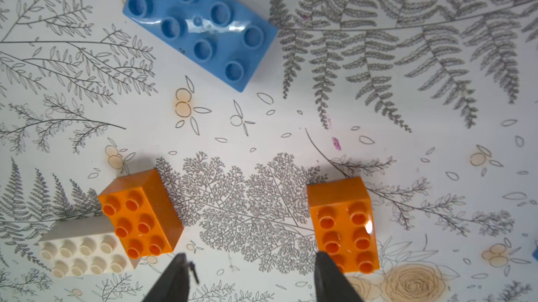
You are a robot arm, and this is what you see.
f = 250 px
[request] The white brick at (x=85, y=252), relative to the gripper: left side or right side?
[reply] Left
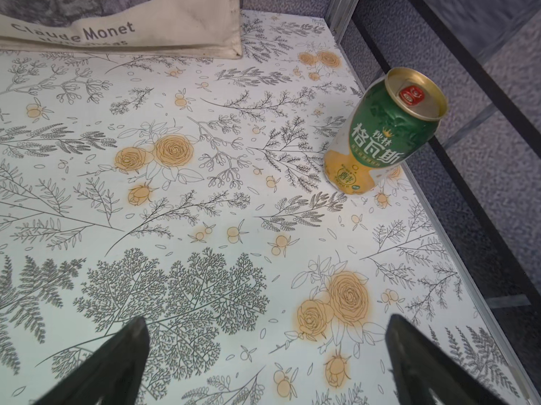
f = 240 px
[request] The cream tote bag at (x=83, y=9), relative to the gripper: left side or right side?
[reply] Left
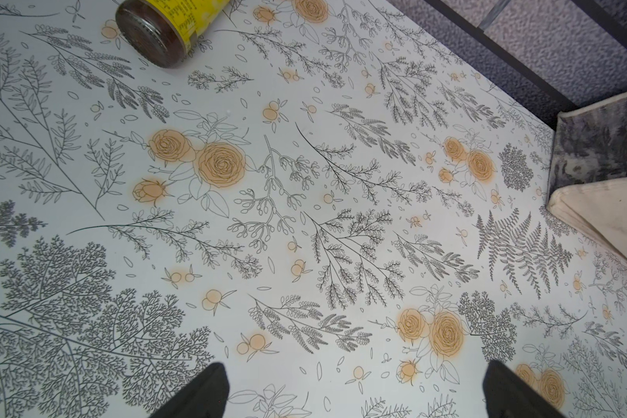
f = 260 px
[request] The jar at (x=166, y=27), relative to the gripper: left side or right side?
[reply] Left
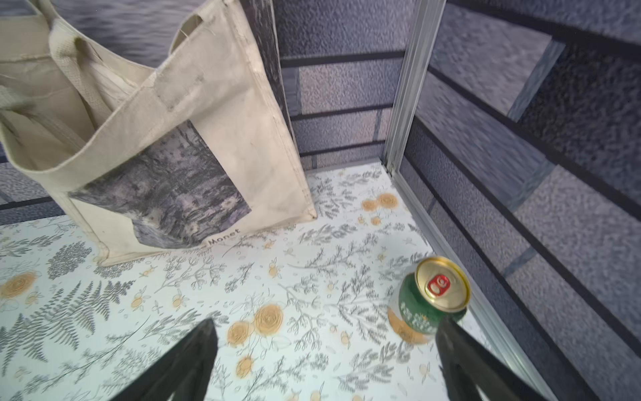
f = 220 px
[request] The green can at (x=430, y=301), relative to the gripper: left side or right side?
[reply] Right
